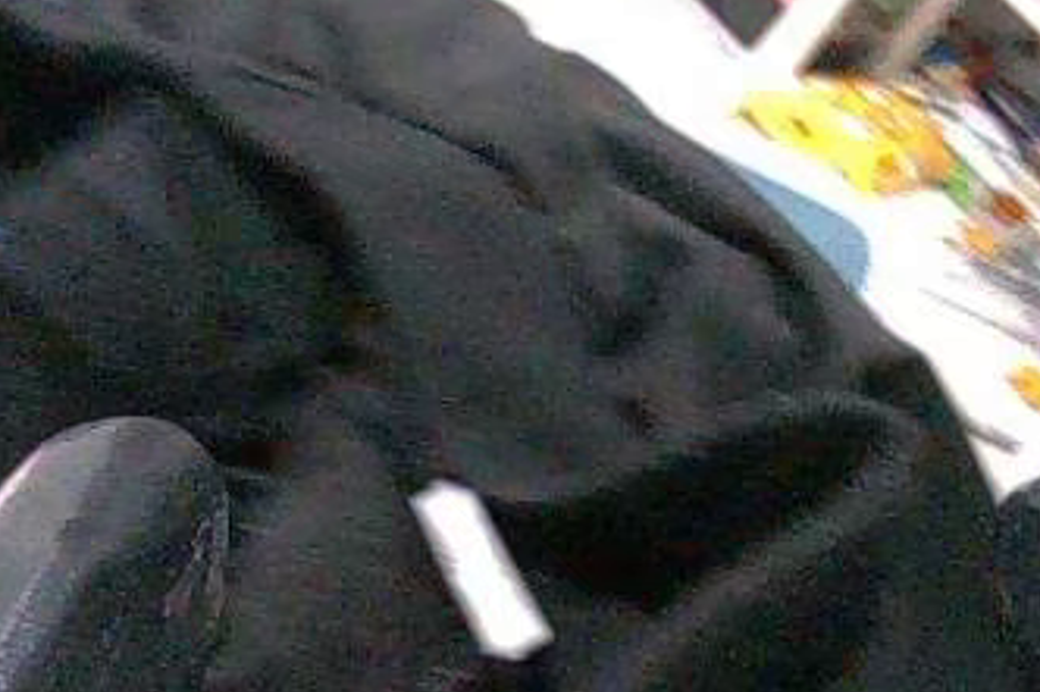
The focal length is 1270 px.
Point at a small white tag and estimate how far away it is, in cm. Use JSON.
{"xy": [502, 615], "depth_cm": 20.8}
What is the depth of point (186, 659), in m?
0.091
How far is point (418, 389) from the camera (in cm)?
21.9
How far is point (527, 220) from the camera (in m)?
0.245
